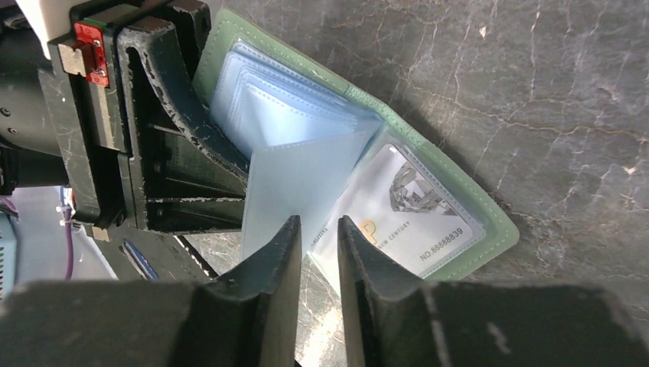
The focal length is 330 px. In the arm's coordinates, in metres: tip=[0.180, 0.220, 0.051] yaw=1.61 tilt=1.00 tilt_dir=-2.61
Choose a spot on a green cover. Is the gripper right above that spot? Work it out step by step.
Green cover: pixel (233, 28)
Going straight down, the gripper lands at: (366, 211)
Offset right in the image ≈ -0.017 m
Offset up in the image ≈ 0.078 m
Image right, in the arm's axes = (cos(yaw), sin(yaw)) = (cos(1.61), sin(1.61)) = (-0.039, 0.999)
Image up, in the arm's axes = (-sin(yaw), cos(yaw)) = (-0.999, -0.039)
Move = offset right · image right + offset up · image up = -0.017 · (-0.039, 0.999) + 0.078 · (-0.999, -0.039) = (-0.077, -0.020) m
New position = tip + move = (0.180, 0.220) + (-0.077, -0.020) = (0.103, 0.200) m
Distance to move = √((-0.077)² + (-0.020)²) = 0.080 m
Lined up (within 0.02 m)? 0.080 ≥ 0.02, so no
